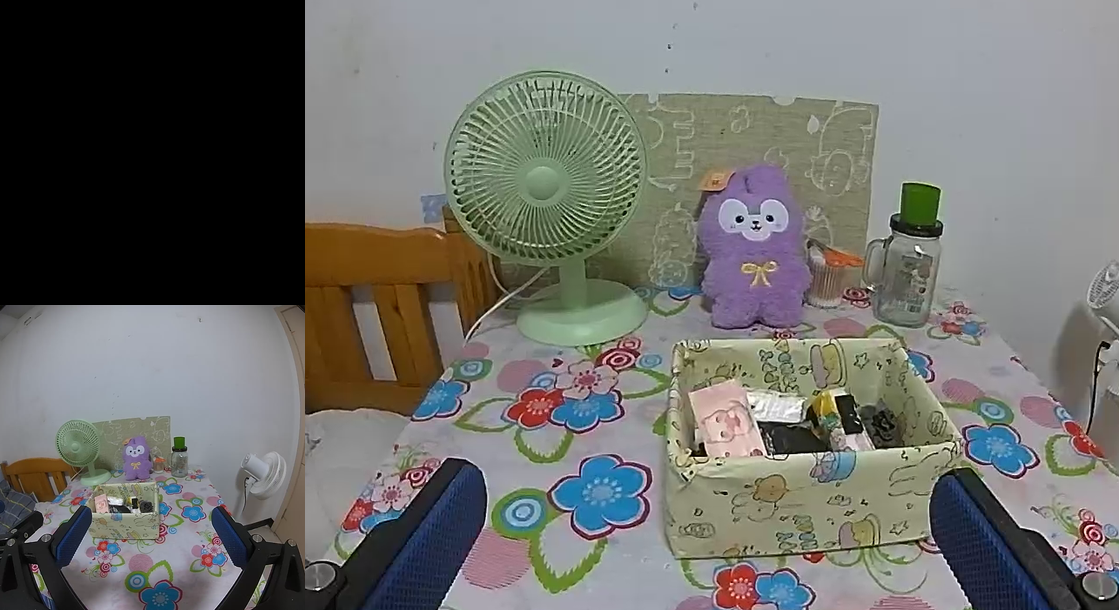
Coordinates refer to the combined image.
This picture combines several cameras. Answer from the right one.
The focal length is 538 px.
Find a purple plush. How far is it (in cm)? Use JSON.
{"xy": [756, 251], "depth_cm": 66.6}
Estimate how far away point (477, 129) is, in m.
0.486
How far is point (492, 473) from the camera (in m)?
0.425
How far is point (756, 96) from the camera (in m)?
0.698
